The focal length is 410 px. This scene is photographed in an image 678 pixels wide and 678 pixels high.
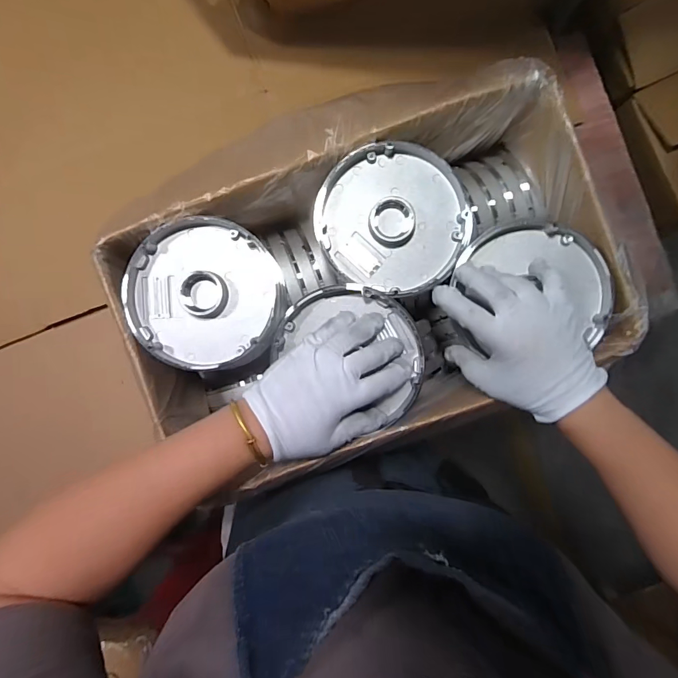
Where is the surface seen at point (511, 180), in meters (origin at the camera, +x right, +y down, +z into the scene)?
(0.187, -0.171, 0.442)

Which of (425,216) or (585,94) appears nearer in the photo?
(425,216)

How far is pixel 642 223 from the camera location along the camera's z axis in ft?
1.872

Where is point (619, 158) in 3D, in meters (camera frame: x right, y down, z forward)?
(0.385, -0.248, 0.562)

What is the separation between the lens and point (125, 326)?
0.366 meters

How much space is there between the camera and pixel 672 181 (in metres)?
0.697

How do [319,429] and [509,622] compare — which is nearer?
[509,622]

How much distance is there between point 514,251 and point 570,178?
87mm

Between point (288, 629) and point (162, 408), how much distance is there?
0.239m

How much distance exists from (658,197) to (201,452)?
851 mm

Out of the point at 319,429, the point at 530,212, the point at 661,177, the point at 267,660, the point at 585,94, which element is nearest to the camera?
the point at 267,660

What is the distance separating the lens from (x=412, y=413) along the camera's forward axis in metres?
0.390

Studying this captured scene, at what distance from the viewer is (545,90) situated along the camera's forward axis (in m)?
0.372

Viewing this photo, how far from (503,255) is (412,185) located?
0.109 m

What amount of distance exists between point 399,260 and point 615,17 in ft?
2.175

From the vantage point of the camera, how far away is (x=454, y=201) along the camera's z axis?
389mm

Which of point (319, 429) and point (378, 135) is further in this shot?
point (378, 135)

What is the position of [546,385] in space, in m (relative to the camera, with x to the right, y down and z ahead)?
(0.170, 0.038, 0.335)

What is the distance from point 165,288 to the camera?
1.259 ft

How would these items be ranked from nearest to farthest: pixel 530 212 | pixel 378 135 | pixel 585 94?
1. pixel 378 135
2. pixel 530 212
3. pixel 585 94

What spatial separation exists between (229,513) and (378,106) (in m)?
0.530

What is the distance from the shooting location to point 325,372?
34.0cm

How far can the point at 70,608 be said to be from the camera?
24.5 cm
